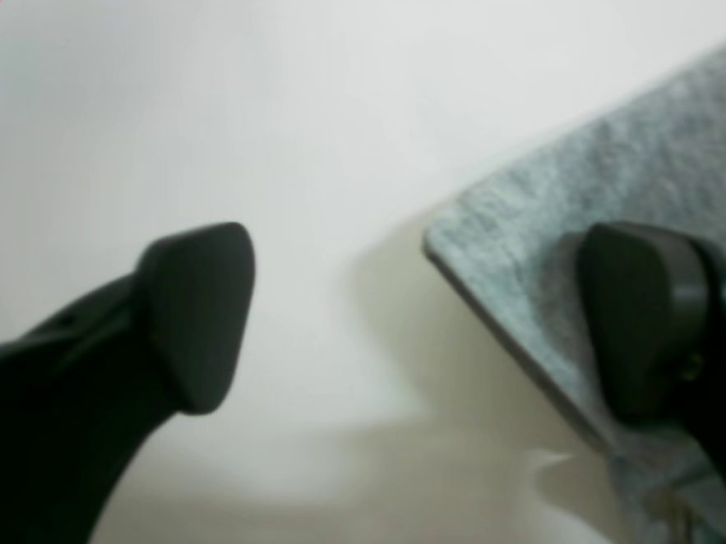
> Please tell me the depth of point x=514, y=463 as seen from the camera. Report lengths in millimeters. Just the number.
121
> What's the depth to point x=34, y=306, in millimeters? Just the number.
197
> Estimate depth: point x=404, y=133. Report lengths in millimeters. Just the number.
134
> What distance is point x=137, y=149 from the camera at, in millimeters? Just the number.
176
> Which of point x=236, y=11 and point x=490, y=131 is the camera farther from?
point x=236, y=11
